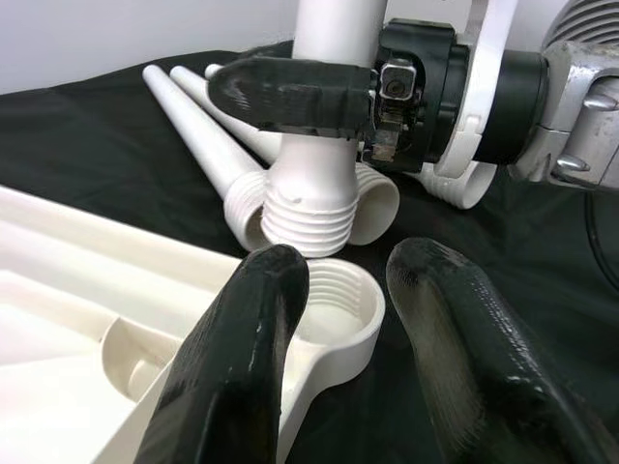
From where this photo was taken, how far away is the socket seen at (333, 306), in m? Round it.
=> Maybe 0.20 m.
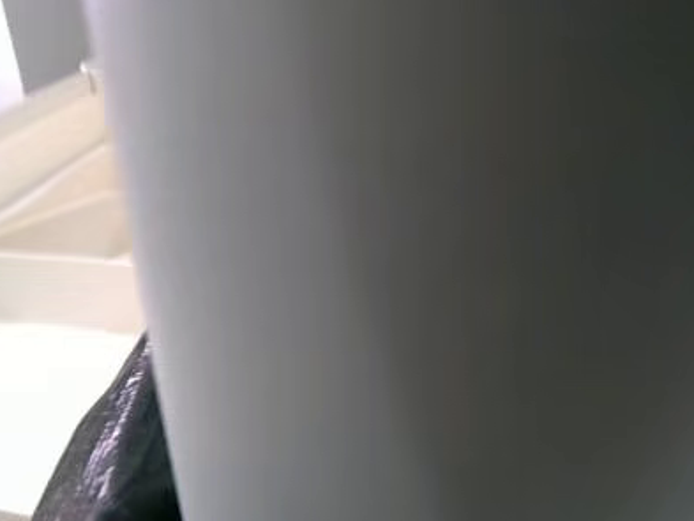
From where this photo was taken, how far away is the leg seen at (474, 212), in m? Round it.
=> Maybe 0.04 m.
